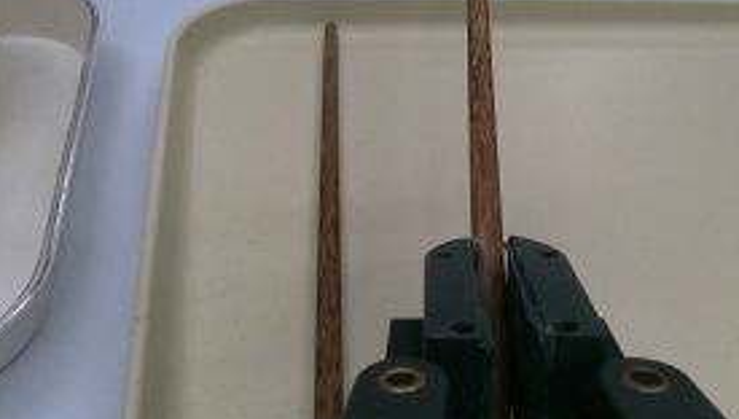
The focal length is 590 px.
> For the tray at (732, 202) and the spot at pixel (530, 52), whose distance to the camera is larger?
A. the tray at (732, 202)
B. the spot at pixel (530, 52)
B.
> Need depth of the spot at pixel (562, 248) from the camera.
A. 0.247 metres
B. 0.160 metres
B.
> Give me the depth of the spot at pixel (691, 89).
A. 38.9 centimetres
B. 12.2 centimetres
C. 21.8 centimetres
C.
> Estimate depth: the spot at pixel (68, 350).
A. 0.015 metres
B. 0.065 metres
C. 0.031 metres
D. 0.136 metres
D.
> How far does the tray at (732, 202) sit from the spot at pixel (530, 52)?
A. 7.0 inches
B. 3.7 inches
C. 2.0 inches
B.
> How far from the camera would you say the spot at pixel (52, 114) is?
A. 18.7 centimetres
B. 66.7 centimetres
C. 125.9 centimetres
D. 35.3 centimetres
A.
